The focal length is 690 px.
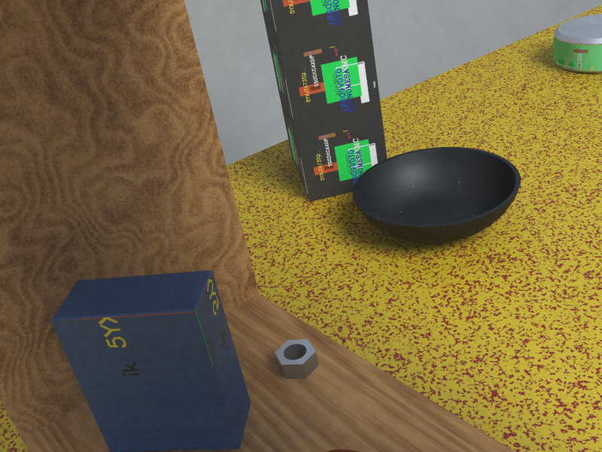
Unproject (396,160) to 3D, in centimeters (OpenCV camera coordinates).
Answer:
(7.1, -4.8, 51.4)

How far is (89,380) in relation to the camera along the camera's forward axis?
31.5 cm

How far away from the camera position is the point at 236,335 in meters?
0.40

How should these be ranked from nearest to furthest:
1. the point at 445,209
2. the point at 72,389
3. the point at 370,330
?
the point at 72,389 < the point at 370,330 < the point at 445,209

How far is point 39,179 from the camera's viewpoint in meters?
0.32

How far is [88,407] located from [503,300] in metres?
0.24

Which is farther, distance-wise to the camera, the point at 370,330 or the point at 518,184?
the point at 518,184

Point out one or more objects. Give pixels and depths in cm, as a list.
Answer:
- nut (299, 364): 35.6 cm
- bowl (436, 193): 50.9 cm

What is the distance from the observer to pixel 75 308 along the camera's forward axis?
11.87 inches

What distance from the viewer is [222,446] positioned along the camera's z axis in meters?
0.33

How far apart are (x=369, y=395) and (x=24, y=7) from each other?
0.24 metres

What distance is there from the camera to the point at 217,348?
0.31 m

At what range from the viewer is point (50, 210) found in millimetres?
331

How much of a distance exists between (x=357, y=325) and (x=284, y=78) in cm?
19.5

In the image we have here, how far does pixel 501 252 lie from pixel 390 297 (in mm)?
81

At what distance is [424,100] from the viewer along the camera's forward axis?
0.68 metres

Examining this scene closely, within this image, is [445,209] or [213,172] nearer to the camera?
[213,172]

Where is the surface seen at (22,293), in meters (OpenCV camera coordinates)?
(-0.134, 0.032, 0.334)
